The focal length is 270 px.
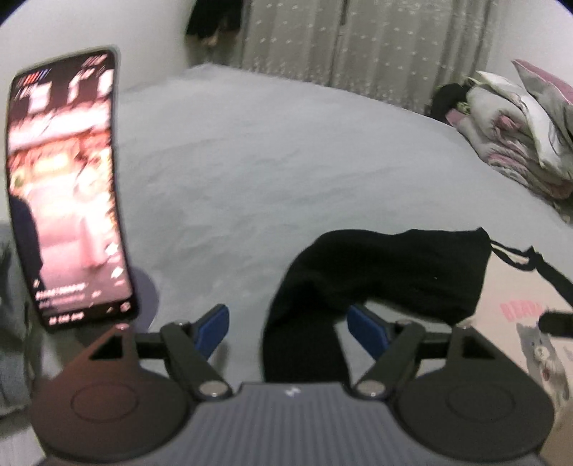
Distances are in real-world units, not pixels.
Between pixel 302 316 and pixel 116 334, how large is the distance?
5.71 inches

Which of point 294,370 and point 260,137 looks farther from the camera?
point 260,137

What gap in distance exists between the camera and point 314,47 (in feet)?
6.358

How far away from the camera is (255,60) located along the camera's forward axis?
210.4cm

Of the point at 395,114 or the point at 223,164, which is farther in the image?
the point at 395,114

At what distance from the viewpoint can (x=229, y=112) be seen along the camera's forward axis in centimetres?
61.6

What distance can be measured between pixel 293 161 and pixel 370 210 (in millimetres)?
160

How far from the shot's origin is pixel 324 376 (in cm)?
16.5

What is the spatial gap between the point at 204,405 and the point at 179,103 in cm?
82.4

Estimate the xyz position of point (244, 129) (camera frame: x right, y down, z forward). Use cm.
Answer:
(-10.4, -24.1, 51.6)

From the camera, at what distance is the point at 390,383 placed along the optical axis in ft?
0.200

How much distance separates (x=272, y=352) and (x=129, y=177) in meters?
0.321

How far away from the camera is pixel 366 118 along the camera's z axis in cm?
80.1

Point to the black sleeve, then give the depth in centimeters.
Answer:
(380, 272), 25.4 centimeters

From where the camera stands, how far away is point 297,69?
2.093 metres

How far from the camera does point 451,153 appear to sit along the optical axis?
28.57 inches

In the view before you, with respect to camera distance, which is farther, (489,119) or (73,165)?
(489,119)

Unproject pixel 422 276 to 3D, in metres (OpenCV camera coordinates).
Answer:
(0.141, 0.035, 0.265)
